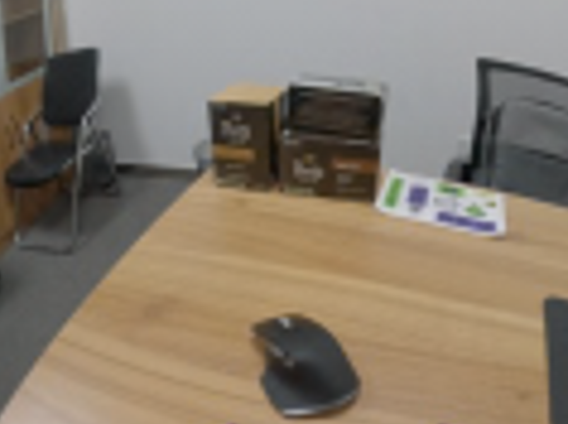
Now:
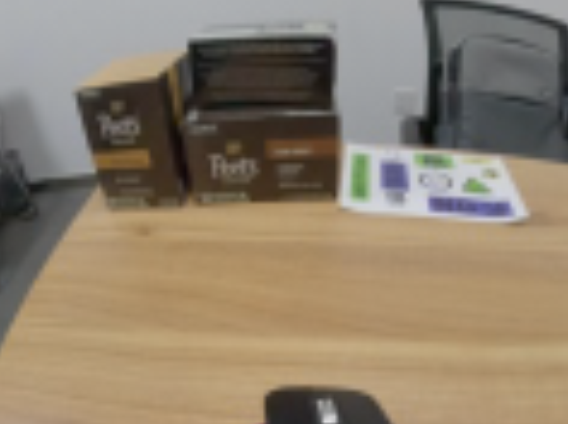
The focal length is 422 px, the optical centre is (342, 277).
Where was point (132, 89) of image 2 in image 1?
[248, 107]
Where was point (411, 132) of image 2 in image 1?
[454, 171]
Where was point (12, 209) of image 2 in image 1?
[97, 184]
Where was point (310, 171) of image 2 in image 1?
[357, 181]
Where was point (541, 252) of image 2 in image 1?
[509, 257]
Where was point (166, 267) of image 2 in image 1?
[253, 225]
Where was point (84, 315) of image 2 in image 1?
[193, 243]
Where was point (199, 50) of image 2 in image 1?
[296, 91]
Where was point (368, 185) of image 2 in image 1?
[397, 198]
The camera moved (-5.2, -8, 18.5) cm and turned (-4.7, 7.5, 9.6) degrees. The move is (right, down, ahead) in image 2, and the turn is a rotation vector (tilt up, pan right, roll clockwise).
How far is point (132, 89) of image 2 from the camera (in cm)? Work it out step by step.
Same point in image 1: (248, 107)
Lens distortion: too large to triangulate
Depth by eye ≈ 31.4 cm
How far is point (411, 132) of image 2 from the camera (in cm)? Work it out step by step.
Same point in image 1: (454, 171)
Lens distortion: too large to triangulate
Depth by eye ≈ 84.6 cm
